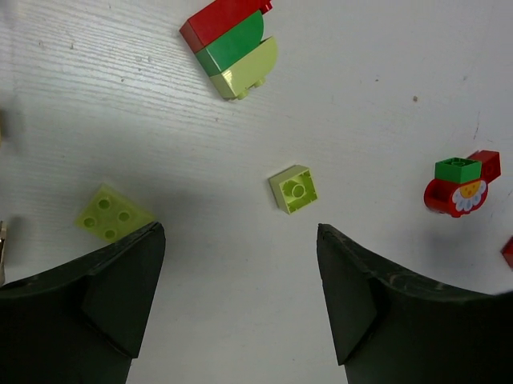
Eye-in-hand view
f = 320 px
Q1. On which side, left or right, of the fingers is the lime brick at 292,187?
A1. right

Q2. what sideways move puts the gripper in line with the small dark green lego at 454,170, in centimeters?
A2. right by 22.8

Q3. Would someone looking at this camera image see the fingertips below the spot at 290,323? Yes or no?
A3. No.

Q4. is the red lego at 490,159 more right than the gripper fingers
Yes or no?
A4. Yes.

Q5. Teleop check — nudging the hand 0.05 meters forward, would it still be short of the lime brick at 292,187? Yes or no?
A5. Yes.

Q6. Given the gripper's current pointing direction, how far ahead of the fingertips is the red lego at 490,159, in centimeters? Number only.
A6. 18.0

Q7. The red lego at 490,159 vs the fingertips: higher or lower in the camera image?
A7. Higher.

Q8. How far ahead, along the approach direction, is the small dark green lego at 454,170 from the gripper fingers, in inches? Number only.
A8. 6.2

